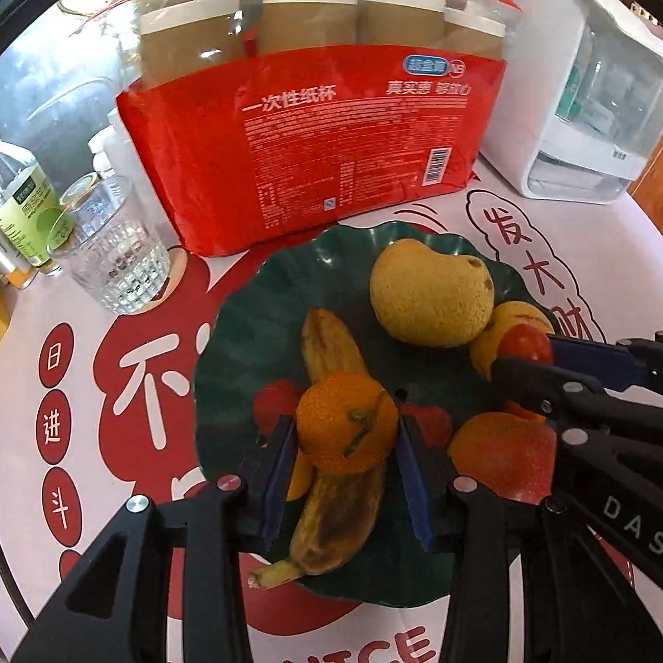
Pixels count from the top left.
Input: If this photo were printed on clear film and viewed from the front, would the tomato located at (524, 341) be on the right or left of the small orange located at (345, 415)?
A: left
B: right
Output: B
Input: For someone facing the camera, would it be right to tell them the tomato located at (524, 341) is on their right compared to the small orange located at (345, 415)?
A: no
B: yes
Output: A
